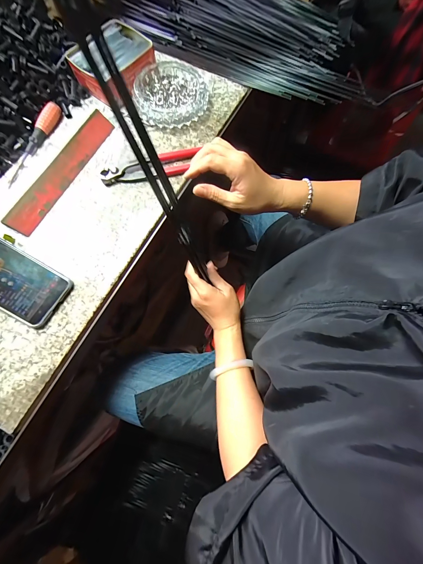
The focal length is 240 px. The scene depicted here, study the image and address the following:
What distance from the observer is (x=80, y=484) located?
0.793 metres

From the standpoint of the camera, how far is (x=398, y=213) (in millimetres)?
230

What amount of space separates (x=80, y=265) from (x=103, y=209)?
0.307ft

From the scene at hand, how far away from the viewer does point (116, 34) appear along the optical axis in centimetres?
41.7

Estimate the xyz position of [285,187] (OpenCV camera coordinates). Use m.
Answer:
(0.102, -0.130, 0.329)

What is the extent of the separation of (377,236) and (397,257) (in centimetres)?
3.3

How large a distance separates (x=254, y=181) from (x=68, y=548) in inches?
45.94

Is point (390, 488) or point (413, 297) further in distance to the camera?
point (413, 297)

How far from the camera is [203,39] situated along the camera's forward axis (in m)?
0.477

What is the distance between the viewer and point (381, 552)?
0.373ft

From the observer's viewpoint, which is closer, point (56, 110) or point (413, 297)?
point (413, 297)

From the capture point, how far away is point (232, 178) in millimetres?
300

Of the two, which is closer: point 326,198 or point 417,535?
point 417,535

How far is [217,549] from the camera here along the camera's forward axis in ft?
0.673

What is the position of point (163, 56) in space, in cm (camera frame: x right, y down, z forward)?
(-9.2, -43.3, 45.3)

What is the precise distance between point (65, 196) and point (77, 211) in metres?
0.035

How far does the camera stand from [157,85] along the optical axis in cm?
41.7

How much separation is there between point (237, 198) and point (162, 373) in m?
0.344

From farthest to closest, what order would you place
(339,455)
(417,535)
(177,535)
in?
(177,535) > (339,455) > (417,535)

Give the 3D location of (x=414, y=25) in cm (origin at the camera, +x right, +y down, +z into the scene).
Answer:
(69.8, -88.1, 80.9)

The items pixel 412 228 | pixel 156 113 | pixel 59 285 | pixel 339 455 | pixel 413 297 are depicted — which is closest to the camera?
pixel 339 455

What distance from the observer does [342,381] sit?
184 millimetres

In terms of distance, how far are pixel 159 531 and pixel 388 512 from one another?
0.973 m
